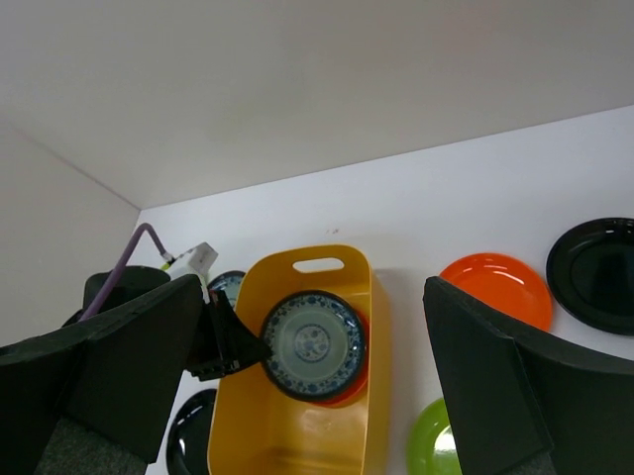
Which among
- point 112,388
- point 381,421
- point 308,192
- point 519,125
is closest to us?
point 112,388

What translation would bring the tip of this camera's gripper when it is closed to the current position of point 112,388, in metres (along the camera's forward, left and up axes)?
(-0.060, 0.044, -0.017)

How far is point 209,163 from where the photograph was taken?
79.6 cm

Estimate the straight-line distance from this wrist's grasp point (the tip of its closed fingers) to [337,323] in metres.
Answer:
0.421

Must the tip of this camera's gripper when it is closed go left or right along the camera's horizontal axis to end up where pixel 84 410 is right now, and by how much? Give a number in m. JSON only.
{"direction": "left", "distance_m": 0.044}

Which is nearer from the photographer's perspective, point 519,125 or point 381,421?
point 381,421

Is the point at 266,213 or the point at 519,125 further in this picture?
the point at 266,213

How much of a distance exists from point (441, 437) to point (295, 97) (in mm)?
524

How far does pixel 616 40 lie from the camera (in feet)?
1.582

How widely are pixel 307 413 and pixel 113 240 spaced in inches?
25.84

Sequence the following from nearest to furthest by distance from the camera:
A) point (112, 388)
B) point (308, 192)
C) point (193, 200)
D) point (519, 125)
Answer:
point (112, 388)
point (519, 125)
point (308, 192)
point (193, 200)

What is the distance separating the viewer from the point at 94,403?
8.3 cm

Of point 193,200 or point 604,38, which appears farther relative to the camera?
point 193,200

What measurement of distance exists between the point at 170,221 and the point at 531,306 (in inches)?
30.52

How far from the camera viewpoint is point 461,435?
10.8cm

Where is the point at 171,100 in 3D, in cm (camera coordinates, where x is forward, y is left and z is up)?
(65.4, 26.0, 22.7)

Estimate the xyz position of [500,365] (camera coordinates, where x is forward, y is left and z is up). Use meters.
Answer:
(0.084, -0.038, -0.028)

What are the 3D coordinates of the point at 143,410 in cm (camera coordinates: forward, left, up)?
(10.4, 4.9, -4.7)

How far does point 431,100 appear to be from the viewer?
59.6 cm

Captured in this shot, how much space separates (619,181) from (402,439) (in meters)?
0.447

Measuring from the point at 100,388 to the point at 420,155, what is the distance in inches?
26.14

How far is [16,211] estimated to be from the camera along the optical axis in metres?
0.752

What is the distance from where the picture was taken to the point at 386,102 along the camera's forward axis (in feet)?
1.997

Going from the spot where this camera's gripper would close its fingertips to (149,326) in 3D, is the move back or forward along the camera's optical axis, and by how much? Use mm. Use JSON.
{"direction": "back", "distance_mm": 43}

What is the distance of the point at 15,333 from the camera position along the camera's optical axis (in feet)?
2.378

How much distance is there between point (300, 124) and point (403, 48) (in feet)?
0.711

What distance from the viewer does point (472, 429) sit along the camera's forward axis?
0.329 ft
